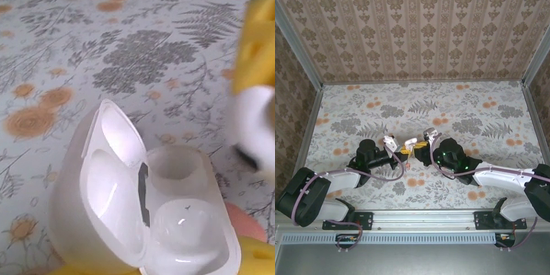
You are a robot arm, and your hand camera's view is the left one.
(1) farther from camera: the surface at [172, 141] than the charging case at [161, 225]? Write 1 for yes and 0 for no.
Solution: 1
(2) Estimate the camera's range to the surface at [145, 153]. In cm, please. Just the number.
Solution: 10.8
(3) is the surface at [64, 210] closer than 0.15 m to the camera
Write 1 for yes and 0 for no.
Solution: 1
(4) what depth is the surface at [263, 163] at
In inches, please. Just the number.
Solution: 2.6
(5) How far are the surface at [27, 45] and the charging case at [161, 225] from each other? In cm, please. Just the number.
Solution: 43.3
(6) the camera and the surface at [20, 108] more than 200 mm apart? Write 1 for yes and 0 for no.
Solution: 1
